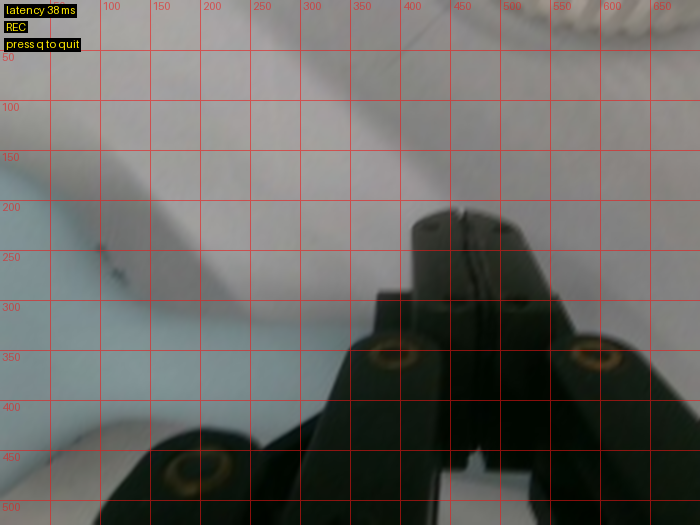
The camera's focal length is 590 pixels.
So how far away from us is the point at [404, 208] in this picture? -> 14.2 cm
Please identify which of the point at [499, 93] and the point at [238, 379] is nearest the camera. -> The point at [238, 379]
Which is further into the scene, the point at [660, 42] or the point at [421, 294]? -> The point at [660, 42]
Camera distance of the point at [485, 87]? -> 14.5 cm
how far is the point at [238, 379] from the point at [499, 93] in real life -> 9.3 cm
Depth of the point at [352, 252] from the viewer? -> 14.2 cm
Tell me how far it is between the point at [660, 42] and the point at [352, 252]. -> 9.4 cm
